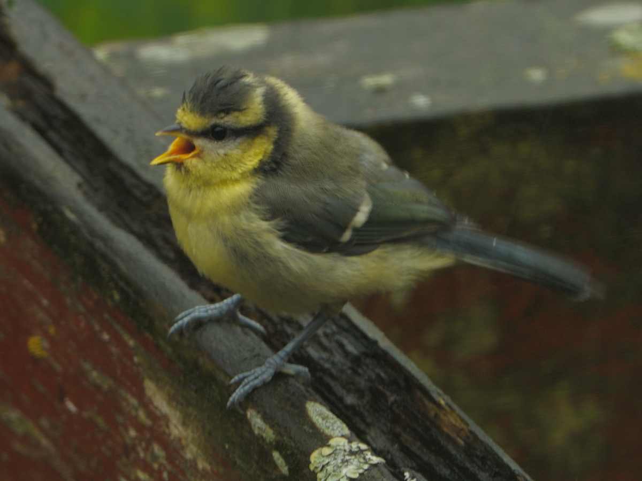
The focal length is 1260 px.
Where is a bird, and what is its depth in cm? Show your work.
Position in the image: (311, 214)
Opposite edges: (151, 162), (600, 294)
Size in pixels = √((600 − 151)² + (294 − 162)²) = 468 px
Physical size ≈ 10.8 cm
Distance = focal length × physical size / size in pixels = 1260 × 10.8 / 468 = 29.1 cm
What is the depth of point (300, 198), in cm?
29.4
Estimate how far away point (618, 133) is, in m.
0.28
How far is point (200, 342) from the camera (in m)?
0.24
